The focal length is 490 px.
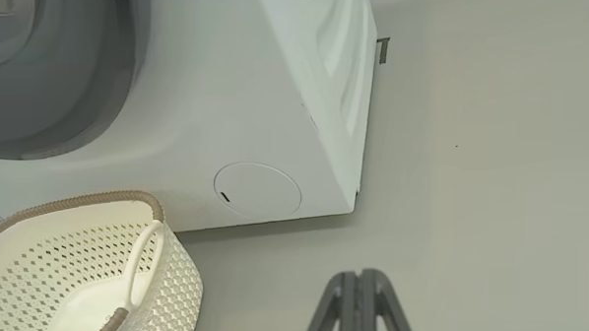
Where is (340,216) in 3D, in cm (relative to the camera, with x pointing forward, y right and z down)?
(64.6, 6.1, 6.8)

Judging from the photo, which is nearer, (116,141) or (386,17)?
(116,141)

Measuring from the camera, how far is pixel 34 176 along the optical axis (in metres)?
0.660

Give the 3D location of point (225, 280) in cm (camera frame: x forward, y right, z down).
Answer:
(64.4, -9.0, 15.1)

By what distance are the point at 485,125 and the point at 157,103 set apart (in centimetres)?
42.6

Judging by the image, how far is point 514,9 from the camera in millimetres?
838

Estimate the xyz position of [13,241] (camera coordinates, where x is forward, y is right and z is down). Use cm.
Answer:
(67.4, -36.3, 10.1)

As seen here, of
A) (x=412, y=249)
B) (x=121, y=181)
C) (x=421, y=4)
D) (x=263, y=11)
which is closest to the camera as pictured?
(x=263, y=11)

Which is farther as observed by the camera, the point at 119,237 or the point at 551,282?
the point at 119,237

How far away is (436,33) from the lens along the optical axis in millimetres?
869

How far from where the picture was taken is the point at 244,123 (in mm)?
529

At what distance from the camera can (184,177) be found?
24.06 inches

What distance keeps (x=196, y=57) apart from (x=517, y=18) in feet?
1.958

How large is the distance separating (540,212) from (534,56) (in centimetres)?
31.0

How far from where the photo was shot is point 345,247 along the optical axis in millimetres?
604

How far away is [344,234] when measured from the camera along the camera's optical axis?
621mm

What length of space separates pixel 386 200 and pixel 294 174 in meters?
0.140

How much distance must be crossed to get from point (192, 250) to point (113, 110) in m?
0.269

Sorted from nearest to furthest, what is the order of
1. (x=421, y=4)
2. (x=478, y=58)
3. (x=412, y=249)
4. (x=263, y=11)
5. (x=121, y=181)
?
(x=263, y=11), (x=412, y=249), (x=121, y=181), (x=478, y=58), (x=421, y=4)

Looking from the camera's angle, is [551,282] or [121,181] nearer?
[551,282]

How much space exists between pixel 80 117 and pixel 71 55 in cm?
6.6

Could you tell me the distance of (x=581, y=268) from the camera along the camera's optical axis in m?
0.465

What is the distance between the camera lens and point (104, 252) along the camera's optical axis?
690 mm
